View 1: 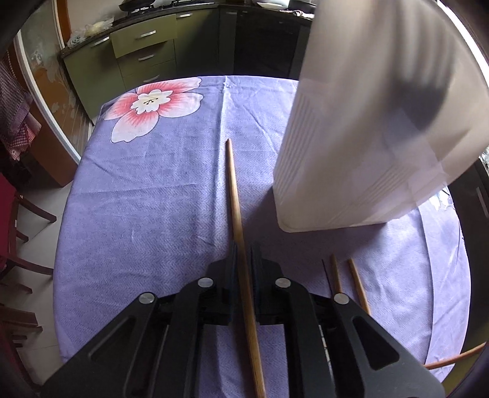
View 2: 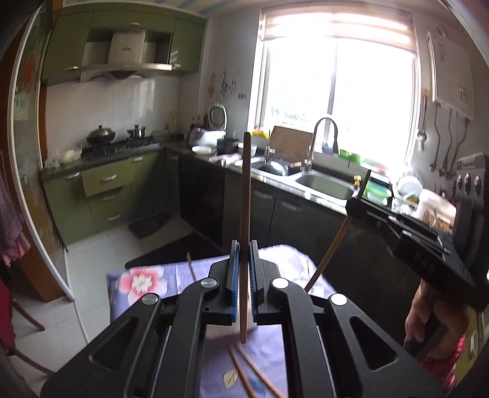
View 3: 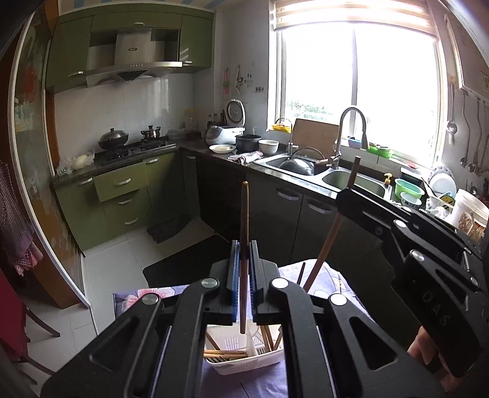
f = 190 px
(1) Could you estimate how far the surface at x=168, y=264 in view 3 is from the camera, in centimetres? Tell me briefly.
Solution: Approximately 143.3cm.
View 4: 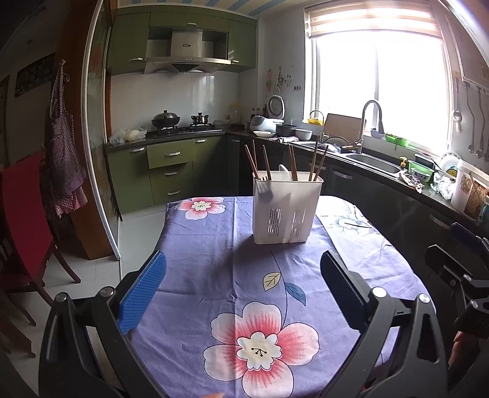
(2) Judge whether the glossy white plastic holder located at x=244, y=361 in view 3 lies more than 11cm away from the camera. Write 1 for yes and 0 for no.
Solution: 1
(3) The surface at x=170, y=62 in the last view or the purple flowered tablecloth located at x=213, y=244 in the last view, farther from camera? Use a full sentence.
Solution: The surface at x=170, y=62 in the last view is further away.
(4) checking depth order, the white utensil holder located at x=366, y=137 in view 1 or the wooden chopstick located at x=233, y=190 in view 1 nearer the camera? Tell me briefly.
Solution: It looks like the white utensil holder is nearer.
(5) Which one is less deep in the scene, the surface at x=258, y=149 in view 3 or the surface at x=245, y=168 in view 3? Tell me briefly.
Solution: The surface at x=245, y=168 in view 3 is closer.
